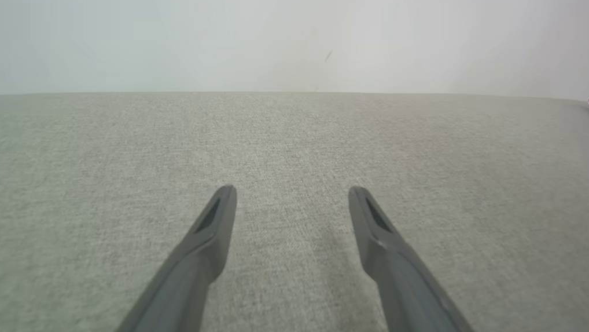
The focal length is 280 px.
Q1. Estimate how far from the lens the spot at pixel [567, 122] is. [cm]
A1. About 29.8 centimeters

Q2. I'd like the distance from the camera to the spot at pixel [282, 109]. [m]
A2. About 0.232 meters

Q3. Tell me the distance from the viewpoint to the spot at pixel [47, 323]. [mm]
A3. About 77 millimeters

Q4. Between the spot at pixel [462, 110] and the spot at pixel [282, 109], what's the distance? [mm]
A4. About 181 millimeters

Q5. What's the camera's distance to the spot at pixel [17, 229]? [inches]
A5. About 4.0 inches

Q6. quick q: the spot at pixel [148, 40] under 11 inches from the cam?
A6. No

